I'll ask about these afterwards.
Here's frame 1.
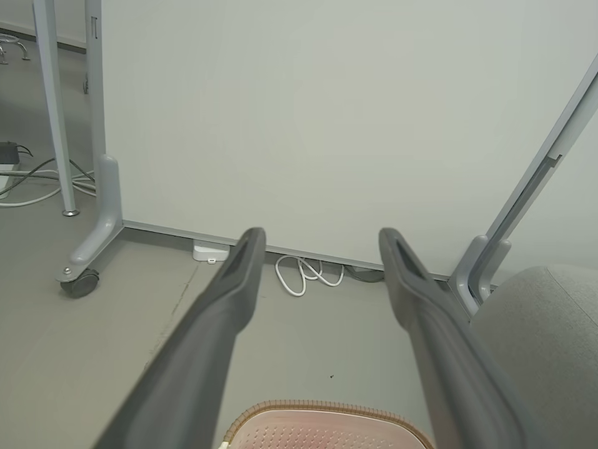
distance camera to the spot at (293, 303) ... 772 millimetres
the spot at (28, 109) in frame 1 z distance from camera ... 1379 millimetres
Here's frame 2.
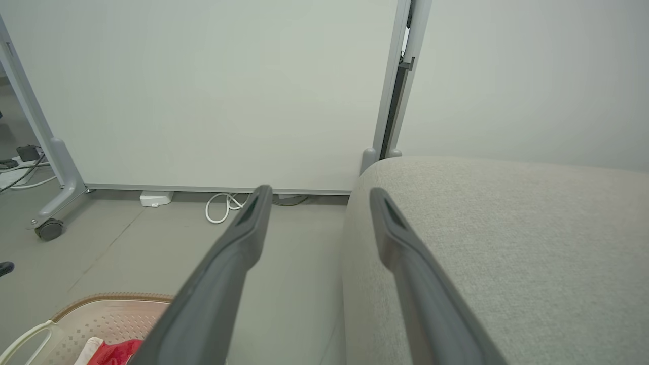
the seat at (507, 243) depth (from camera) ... 265 millimetres
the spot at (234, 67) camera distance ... 615 millimetres
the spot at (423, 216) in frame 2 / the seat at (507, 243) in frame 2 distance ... 93 millimetres
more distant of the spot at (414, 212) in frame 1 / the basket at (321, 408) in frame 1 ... the spot at (414, 212) in frame 1
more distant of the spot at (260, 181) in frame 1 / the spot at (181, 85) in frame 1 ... the spot at (260, 181) in frame 1
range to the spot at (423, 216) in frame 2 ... 317 millimetres
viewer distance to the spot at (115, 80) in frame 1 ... 609 millimetres
